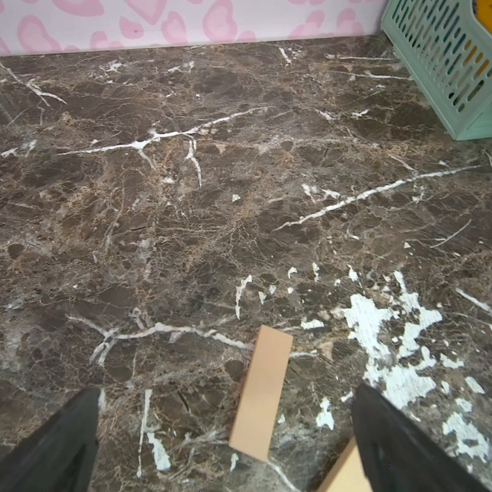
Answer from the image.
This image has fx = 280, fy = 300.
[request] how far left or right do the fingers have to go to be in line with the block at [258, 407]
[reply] 1.0 in right
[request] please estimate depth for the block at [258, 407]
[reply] approx. 8.4 in
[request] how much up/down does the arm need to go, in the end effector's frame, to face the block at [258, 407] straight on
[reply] 4.4 in down
